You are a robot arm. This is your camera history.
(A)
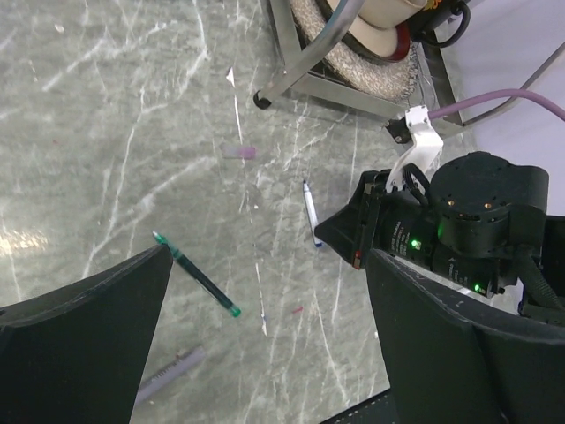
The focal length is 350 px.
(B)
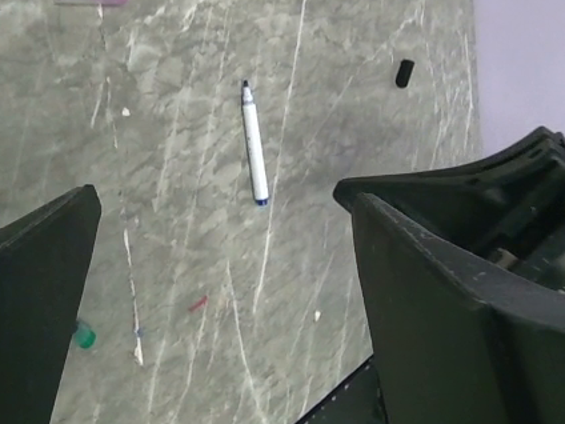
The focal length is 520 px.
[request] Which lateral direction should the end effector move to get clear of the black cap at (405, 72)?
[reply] left
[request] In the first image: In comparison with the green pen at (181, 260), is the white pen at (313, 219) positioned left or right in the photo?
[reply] right
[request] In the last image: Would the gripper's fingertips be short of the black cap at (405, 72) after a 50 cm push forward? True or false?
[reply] False
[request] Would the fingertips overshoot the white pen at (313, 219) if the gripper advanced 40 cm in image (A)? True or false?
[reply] True
